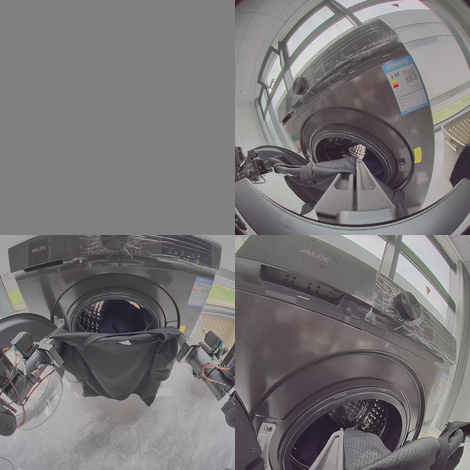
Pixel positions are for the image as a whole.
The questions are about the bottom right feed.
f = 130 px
If I drew a straight line from the spot at pixel x=309, y=317 to the spot at pixel x=355, y=361, how long would it be (inches)? Leave out the unit.

4.0

Report the depth value at the spot at pixel x=309, y=317. Give it in inches. Leave out the unit.

6.6

Please estimate how far the spot at pixel x=454, y=297 lies from the spot at pixel x=317, y=277. Give it in inches. Leave out the unit.

98.3

Checking: how far is the spot at pixel x=329, y=381 from the spot at pixel x=405, y=343 (inches)? Leave out the unit.

6.4

In terms of depth, which comes first from the camera: the spot at pixel x=355, y=361 or the spot at pixel x=405, y=343?

spot at pixel x=355, y=361

Quick one: depth of the spot at pixel x=317, y=277 (inches)? Leave out the unit.

6.1

